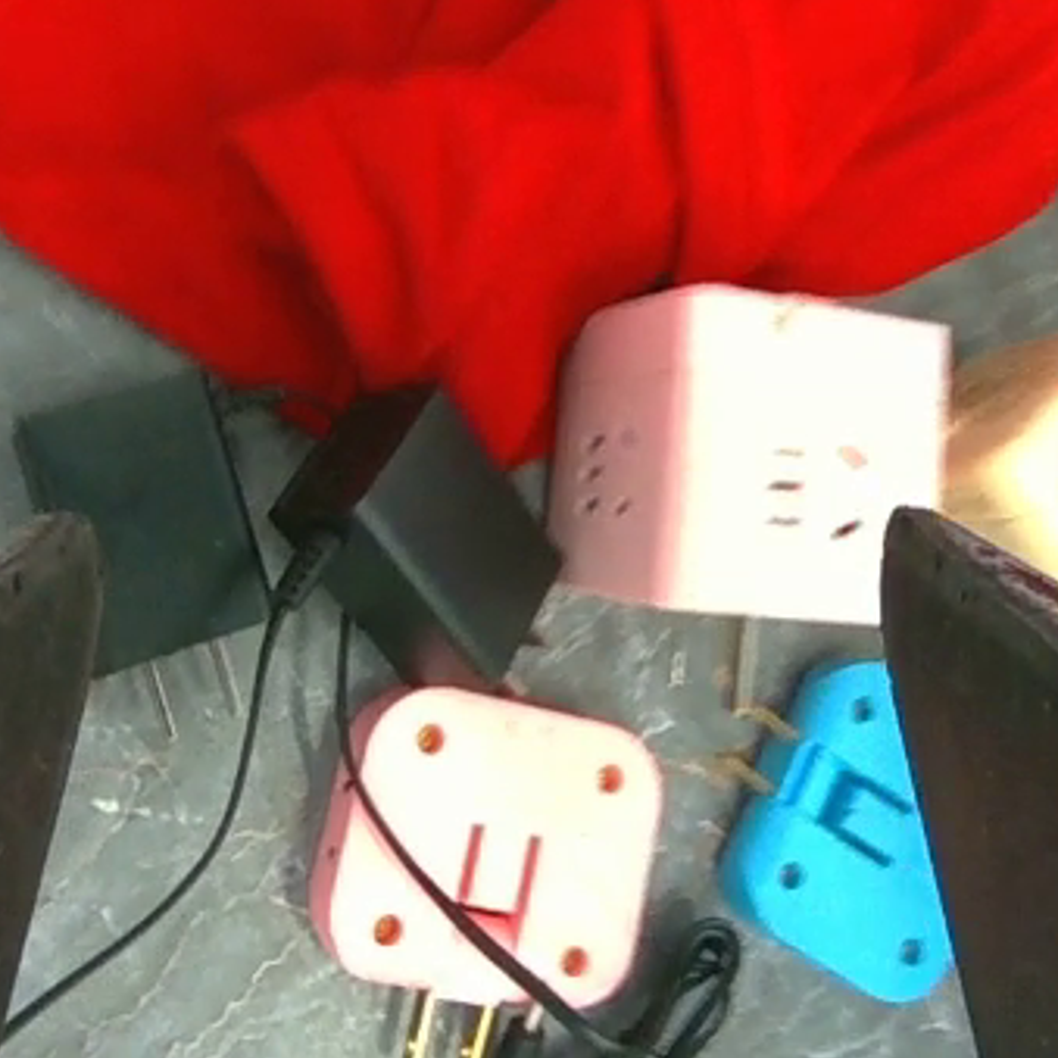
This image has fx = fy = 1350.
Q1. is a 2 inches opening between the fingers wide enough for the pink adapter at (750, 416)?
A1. nope

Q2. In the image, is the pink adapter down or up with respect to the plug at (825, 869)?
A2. up

